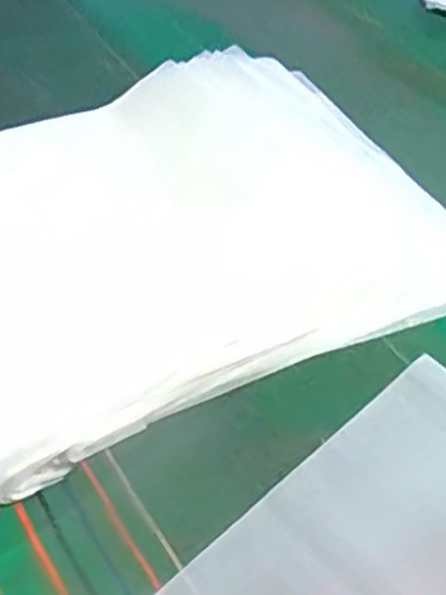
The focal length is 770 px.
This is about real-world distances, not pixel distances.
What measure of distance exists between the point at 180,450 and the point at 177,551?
2.61 inches

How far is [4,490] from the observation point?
0.419m

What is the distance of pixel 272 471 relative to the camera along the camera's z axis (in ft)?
1.563

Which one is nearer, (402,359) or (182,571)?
(182,571)

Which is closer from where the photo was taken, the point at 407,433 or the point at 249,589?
the point at 249,589

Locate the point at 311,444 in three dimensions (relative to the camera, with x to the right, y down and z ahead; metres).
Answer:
(0.056, 0.094, 0.494)

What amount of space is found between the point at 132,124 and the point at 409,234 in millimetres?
235

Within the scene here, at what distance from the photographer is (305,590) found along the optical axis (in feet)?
1.489

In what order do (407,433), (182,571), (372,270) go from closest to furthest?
(182,571)
(407,433)
(372,270)

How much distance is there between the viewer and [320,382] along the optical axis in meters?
0.526

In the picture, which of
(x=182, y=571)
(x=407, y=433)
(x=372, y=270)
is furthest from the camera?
(x=372, y=270)

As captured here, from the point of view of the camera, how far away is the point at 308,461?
1.593ft

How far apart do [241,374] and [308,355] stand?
0.054 m

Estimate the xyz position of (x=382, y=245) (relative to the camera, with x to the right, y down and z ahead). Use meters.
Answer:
(0.120, -0.039, 0.596)

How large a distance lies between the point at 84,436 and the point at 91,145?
0.265 metres

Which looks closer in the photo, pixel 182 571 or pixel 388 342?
pixel 182 571

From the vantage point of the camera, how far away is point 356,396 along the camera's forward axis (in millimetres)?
522

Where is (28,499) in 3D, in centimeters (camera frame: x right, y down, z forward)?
(-11.3, 11.8, 43.4)

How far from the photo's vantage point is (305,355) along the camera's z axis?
53.6 centimetres

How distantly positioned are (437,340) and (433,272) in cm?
5.6

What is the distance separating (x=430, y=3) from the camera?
885 millimetres

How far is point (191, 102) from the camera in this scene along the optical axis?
2.061 ft

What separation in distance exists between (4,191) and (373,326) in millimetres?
295
